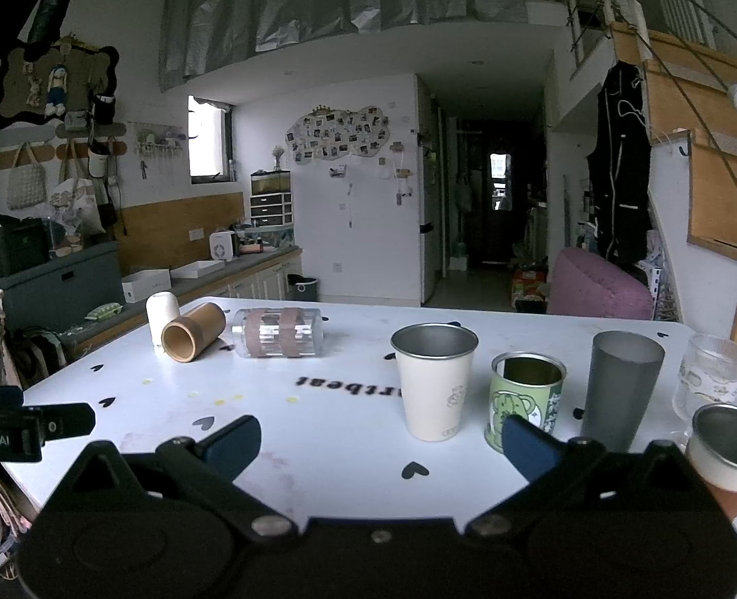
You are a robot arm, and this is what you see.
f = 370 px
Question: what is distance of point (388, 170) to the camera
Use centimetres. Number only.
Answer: 280

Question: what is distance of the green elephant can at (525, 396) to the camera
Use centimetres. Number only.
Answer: 29

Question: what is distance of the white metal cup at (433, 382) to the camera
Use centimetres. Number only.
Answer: 32

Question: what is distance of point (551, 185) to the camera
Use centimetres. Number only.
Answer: 248

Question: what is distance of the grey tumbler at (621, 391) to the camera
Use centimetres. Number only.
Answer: 26

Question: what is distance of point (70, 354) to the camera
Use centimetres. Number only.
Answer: 116

